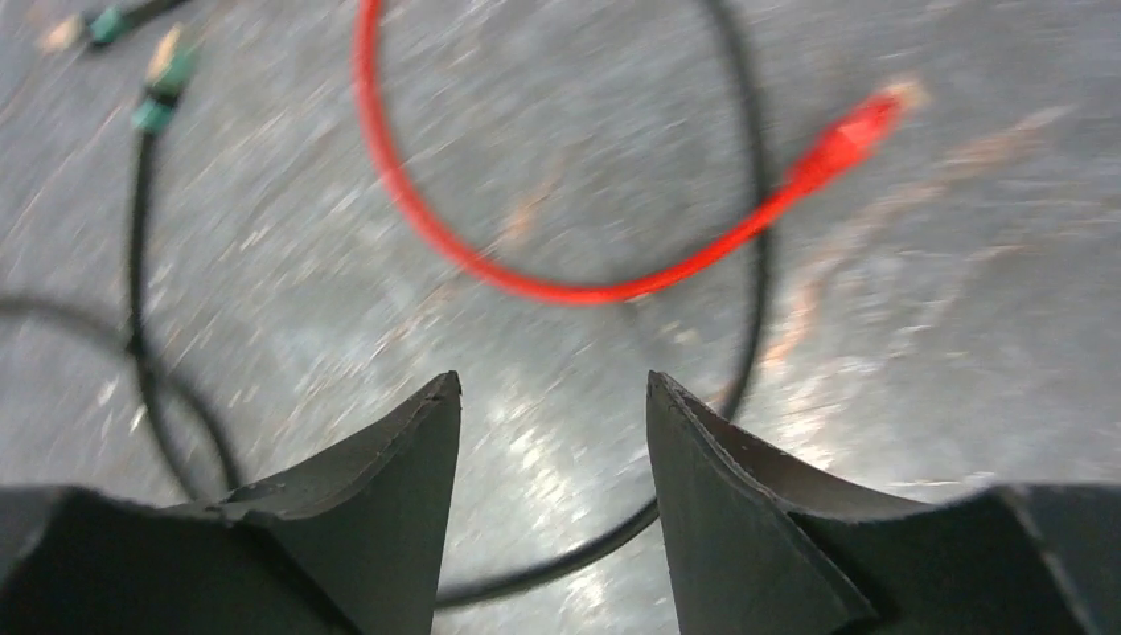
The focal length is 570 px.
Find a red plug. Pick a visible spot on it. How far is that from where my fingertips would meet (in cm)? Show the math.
Where the fingertips would meet: at (553, 385), depth ≈ 14.9 cm
Red plug: at (850, 139), depth ≈ 18.1 cm
Forward = object depth − fingertip depth = 18.1 − 14.9 = 3.2 cm
Right of the fingertips ≈ 9.5 cm
Down from the fingertips ≈ -7.5 cm
Distance = √(forward² + right² + down²) = √(3.2² + 9.5² + (-7.5)²) = 12.5 cm
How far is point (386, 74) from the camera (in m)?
0.242
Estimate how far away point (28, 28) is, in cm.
29.4
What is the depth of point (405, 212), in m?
0.245
